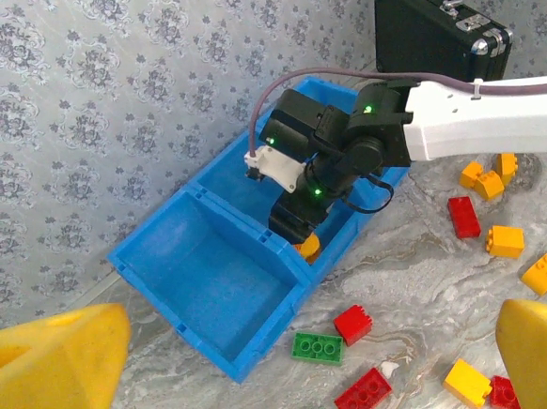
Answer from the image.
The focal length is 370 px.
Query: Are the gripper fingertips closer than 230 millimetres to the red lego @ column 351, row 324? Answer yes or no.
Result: No
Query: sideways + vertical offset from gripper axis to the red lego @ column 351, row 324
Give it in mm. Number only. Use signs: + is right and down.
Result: [56, 296]
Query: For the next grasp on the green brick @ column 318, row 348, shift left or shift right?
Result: right
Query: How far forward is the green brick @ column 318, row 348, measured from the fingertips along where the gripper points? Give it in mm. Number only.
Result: 273
